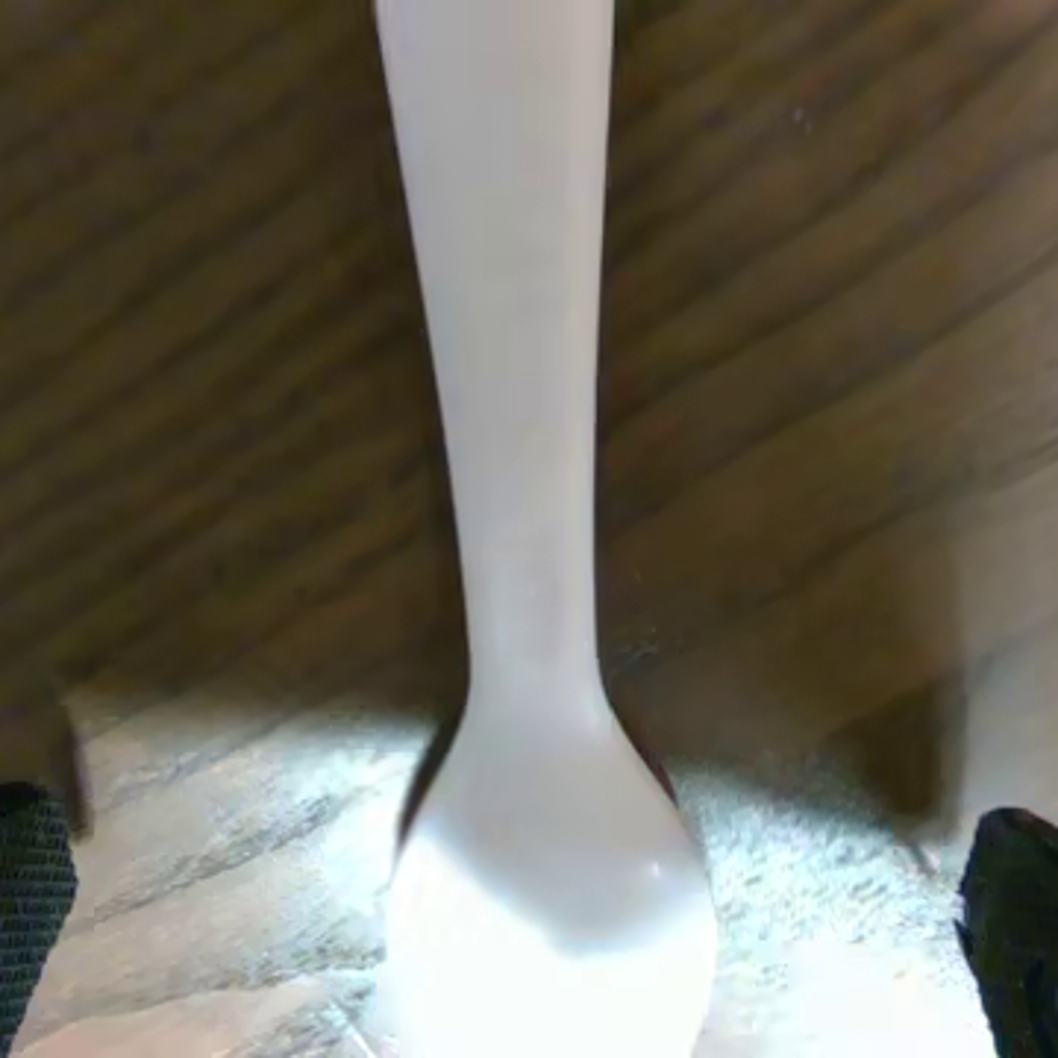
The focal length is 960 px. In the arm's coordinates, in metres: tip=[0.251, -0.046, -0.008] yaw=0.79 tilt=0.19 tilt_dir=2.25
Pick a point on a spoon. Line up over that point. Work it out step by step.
Spoon: pixel (553, 936)
Where the gripper would land: (505, 838)
Gap right in the picture ≈ 0.006 m
Gap up in the picture ≈ -0.013 m
Picture right, in the arm's axes = (cos(yaw), sin(yaw)) = (cos(0.79), sin(0.79)) = (0.704, 0.710)
Picture up, in the arm's axes = (-sin(yaw), cos(yaw)) = (-0.710, 0.704)
Move = gap right · picture right + gap up · picture up = 0.006 · (0.704, 0.710) + (-0.013) · (-0.710, 0.704) = (0.013, -0.005) m
Target = tip + move = (0.251, -0.046) + (0.013, -0.005) = (0.264, -0.051) m
Distance to move = √(0.013² + (-0.005)²) = 0.014 m
Already lined up (within 0.02 m)? 0.014 < 0.02, so yes
